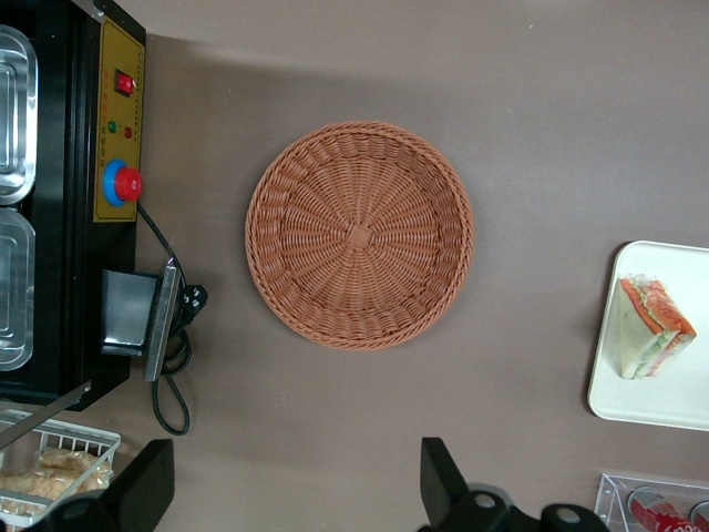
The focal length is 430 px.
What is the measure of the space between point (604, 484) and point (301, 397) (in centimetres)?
47.6

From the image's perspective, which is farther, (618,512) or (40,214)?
(618,512)

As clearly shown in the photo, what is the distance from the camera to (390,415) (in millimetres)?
633

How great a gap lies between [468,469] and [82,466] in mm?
547

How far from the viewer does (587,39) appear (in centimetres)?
56.9

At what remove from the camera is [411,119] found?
58.1 cm

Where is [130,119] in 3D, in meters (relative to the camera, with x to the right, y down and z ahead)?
(-0.283, -0.189, 0.531)

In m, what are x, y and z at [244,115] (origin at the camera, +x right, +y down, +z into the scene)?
(-0.153, -0.211, 0.580)

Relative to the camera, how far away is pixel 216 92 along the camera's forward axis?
576 millimetres

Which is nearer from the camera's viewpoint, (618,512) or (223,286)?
(223,286)

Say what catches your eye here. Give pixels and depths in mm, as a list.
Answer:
- sandwich (651, 327): 527 mm
- basket (360, 235): 584 mm

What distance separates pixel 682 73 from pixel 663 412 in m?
0.48

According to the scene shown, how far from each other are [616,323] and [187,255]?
0.62 m

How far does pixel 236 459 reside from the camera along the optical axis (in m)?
0.64

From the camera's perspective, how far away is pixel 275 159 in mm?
586

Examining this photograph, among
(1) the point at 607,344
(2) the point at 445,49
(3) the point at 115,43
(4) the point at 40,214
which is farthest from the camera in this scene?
(1) the point at 607,344

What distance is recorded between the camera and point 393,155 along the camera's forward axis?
0.56 m

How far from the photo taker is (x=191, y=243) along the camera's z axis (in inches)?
23.63
